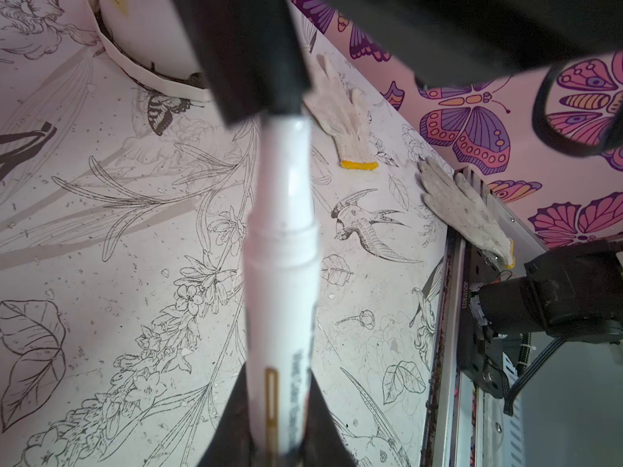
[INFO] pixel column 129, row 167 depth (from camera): 205 mm
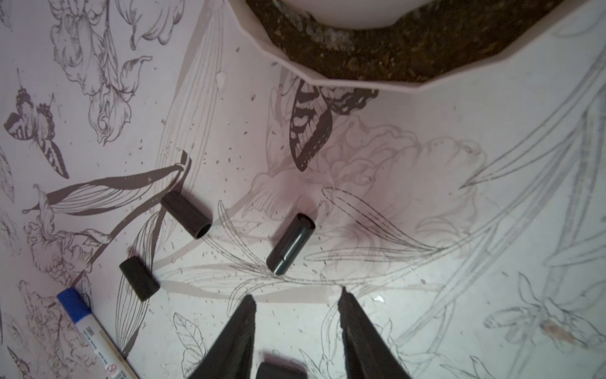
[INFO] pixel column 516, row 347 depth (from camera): 100 mm
